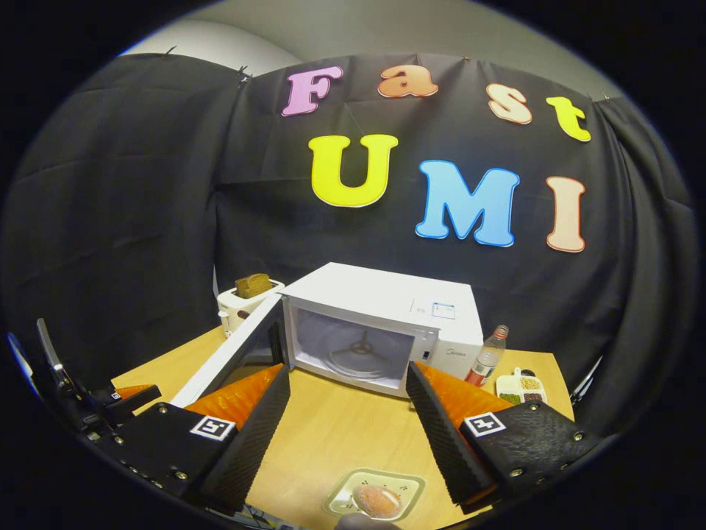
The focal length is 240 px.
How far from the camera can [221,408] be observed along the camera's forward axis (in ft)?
0.257

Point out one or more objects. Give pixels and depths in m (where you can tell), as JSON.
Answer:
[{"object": "divided snack plate", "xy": [520, 386], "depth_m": 0.416}, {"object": "door", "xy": [233, 358]}, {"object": "bottle", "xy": [487, 358], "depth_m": 0.416}, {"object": "pale tray", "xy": [404, 486]}]

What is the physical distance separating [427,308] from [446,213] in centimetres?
43.4

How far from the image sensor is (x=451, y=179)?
2.218 ft

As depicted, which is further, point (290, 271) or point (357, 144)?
point (290, 271)

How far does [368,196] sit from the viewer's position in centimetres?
77.4

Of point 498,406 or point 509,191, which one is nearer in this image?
point 498,406

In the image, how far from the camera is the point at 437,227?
0.730 meters

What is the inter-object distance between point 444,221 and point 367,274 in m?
0.340

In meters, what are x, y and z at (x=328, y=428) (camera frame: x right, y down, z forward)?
(-0.046, 0.369, 0.360)

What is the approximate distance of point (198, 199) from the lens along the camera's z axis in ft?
2.736

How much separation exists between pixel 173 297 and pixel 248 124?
0.981m

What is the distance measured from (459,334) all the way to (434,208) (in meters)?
0.514

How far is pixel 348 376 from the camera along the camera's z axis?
47.0 cm

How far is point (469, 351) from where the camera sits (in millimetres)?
327

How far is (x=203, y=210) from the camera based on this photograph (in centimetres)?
84.4

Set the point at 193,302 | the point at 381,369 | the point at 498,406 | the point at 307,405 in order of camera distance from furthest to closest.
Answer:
1. the point at 193,302
2. the point at 381,369
3. the point at 307,405
4. the point at 498,406

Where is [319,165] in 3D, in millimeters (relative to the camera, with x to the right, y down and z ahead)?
(-121, -420, 795)
